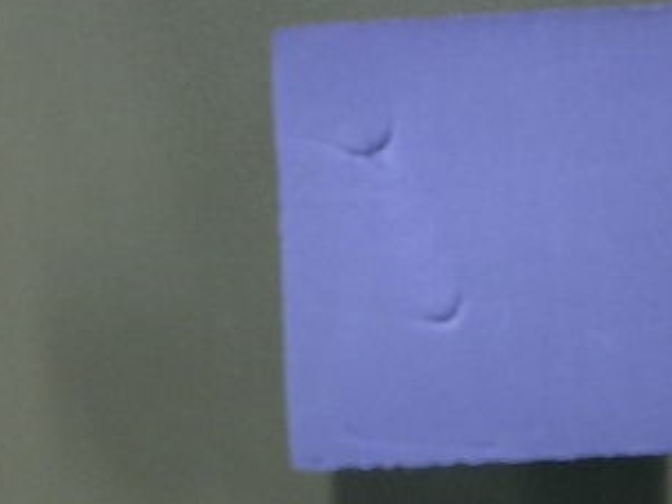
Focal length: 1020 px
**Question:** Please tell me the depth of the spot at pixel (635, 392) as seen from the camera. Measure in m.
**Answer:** 0.132

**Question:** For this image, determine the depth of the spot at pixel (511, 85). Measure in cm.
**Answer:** 13.6

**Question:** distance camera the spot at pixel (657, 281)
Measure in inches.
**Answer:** 5.2

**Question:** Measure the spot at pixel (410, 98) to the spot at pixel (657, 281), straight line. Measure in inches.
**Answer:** 1.6

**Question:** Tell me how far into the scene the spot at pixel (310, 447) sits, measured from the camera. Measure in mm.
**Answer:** 138

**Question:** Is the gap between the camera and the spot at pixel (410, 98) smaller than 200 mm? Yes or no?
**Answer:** yes

